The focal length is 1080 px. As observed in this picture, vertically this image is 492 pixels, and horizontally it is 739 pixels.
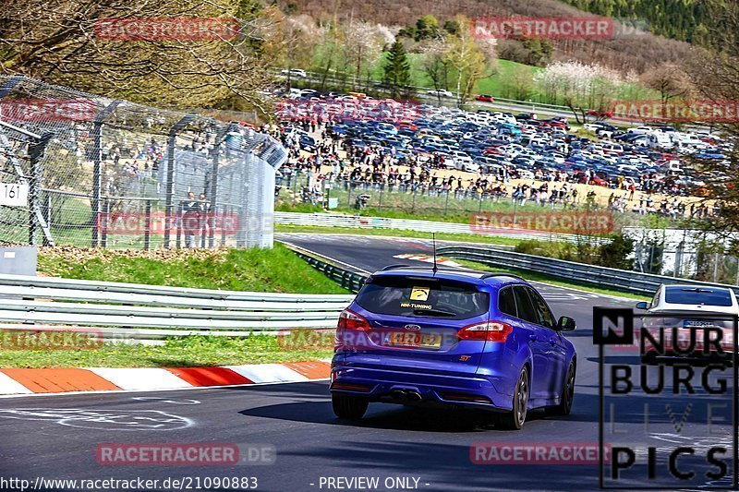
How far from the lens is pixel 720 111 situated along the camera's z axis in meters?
32.2

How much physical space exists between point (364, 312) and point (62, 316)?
19.5 ft

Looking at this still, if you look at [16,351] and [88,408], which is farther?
[16,351]

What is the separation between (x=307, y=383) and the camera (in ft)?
47.0

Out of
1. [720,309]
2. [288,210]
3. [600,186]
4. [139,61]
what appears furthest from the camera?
[600,186]

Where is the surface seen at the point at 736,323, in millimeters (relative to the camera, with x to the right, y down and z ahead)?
(2049, 433, 6016)

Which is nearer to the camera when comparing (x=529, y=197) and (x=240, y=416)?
(x=240, y=416)

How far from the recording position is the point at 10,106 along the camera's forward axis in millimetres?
16844

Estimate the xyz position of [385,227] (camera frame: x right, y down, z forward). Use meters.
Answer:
(0.95, -1.08, 63.12)

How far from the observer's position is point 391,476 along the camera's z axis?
7387mm

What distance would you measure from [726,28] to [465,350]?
92.2ft

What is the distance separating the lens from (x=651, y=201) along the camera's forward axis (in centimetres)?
6512

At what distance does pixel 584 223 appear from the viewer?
47.0 metres

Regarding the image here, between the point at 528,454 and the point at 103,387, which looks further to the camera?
the point at 103,387

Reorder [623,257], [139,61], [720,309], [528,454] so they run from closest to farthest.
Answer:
1. [528,454]
2. [720,309]
3. [139,61]
4. [623,257]

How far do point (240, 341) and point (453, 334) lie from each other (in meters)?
8.37

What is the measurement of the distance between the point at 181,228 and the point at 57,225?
2921 millimetres

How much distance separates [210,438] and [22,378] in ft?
13.0

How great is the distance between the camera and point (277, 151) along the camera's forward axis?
80.8 ft

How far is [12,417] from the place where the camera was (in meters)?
9.16

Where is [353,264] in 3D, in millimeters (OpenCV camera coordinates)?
(-608, 695, 40531)

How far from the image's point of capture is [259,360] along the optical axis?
1591 cm

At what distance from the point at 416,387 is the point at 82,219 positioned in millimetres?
9586
